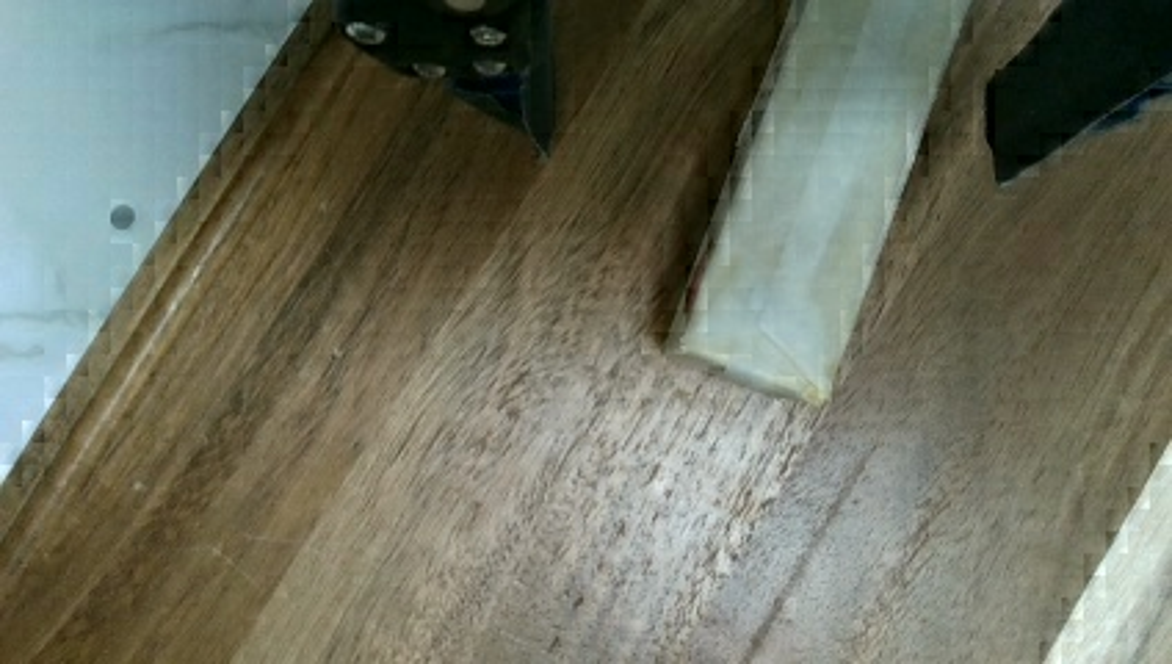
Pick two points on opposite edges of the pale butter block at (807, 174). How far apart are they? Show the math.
True span ≈ 3.4 cm
Edges: (740, 150), (896, 206)
Span in the image = √((896 - 740)² + (206 - 150)²) = 166 px
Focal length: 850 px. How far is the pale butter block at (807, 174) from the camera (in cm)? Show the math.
Depth = focal length · true span / span in the image = 850 · 3.4 / 166 = 17.4 cm
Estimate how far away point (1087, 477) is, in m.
0.203
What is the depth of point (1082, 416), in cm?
20.4
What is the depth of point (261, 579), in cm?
19.7
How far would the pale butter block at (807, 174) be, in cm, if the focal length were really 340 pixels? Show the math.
Depth = focal length · true span / span in the image = 340 · 3.4 / 166 = 7.0 cm
